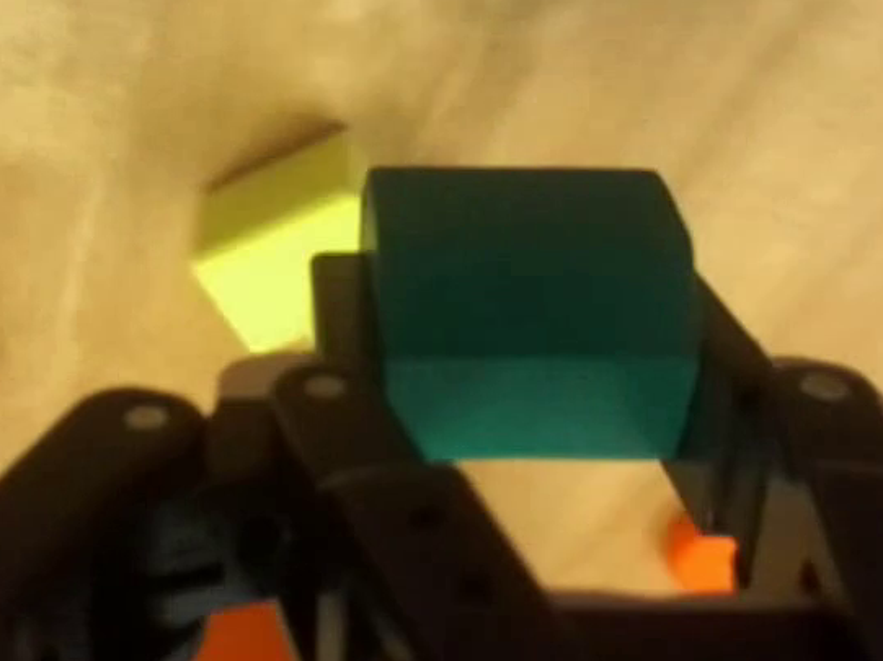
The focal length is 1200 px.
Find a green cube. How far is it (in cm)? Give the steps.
Position in the image: (529, 397)
Endpoints: (377, 316), (708, 313)
Apparent size = √((708 - 377)² + (316 - 313)²) = 331 px
Real size ≈ 4.0 cm
Distance = focal length × real size / apparent size = 1200 × 4.0 / 331 = 14.5 cm
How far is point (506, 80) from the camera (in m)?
0.237
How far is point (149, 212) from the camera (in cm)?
24.9
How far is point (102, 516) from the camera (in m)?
0.103
